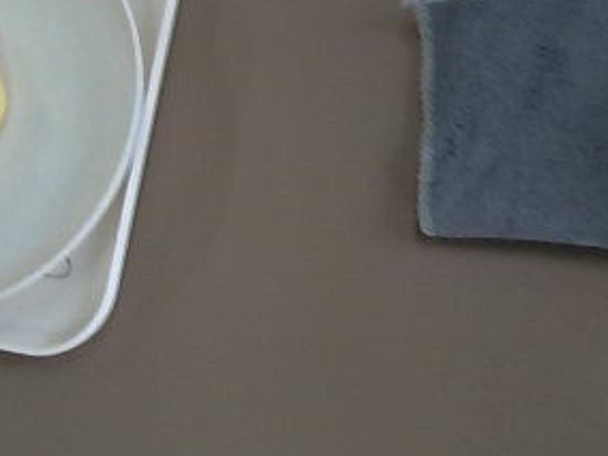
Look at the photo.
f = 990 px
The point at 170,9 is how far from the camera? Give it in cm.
Approximately 46.9 cm.
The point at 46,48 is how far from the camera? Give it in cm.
Roughly 49.6 cm.
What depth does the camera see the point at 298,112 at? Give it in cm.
Close to 45.7 cm.
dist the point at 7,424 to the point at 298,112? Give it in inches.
Close to 7.8 in.
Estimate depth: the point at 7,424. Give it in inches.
Maybe 19.1 in.
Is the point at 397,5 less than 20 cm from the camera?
No
